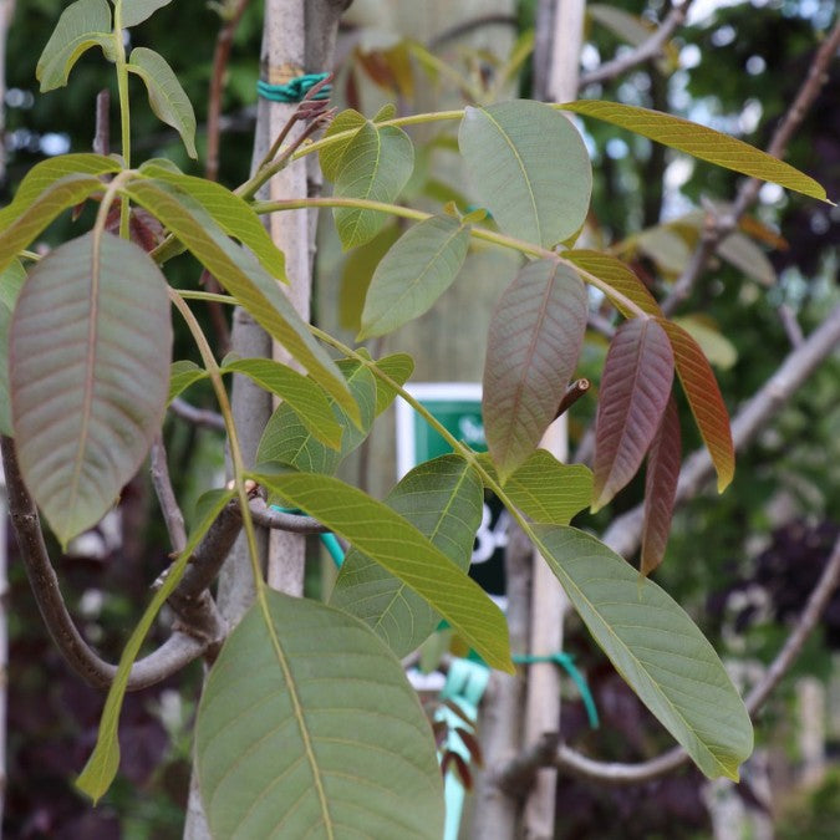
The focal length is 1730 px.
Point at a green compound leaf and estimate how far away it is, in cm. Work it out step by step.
Pixel: (87, 375)
Endpoints: (65, 544), (105, 235)
Size in pixels = √((105 − 65)² + (544 − 235)²) = 312 px
Actual size ≈ 11.1 cm
Distance from the camera = focal length × actual size ÷ size in pixels = 1730 × 11.1 ÷ 312 = 61.5 cm
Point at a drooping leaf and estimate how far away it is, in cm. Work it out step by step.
Pixel: (116, 692)
Endpoints: (84, 792), (210, 490)
Size in pixels = √((210 − 84)² + (792 − 490)²) = 327 px
Actual size ≈ 13.5 cm
Distance from the camera = focal length × actual size ÷ size in pixels = 1730 × 13.5 ÷ 327 = 71.4 cm
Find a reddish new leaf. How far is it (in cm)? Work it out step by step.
Pixel: (532, 357)
Endpoints: (502, 479), (554, 260)
Size in pixels = √((554 − 502)² + (479 − 260)²) = 225 px
Actual size ≈ 9.0 cm
Distance from the camera = focal length × actual size ÷ size in pixels = 1730 × 9.0 ÷ 225 = 69.2 cm
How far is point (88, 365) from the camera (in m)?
0.615
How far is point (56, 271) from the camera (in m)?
0.633
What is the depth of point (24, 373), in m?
0.612
